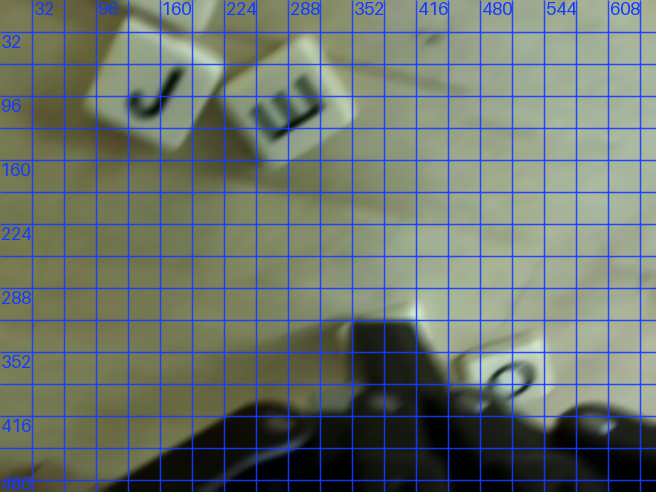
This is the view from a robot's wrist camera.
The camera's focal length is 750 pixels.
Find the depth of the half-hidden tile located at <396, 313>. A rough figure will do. 17 centimetres
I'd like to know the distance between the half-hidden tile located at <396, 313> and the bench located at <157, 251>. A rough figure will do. 6 centimetres
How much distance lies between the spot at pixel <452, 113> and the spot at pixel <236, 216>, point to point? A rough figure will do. 5 centimetres
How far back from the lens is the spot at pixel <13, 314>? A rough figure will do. 16 centimetres
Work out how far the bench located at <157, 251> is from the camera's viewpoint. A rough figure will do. 15 centimetres
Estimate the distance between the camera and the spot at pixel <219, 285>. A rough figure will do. 16 centimetres
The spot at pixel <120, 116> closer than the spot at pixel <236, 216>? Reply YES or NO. YES
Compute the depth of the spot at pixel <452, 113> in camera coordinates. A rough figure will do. 15 centimetres
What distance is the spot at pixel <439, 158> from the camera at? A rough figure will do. 15 centimetres
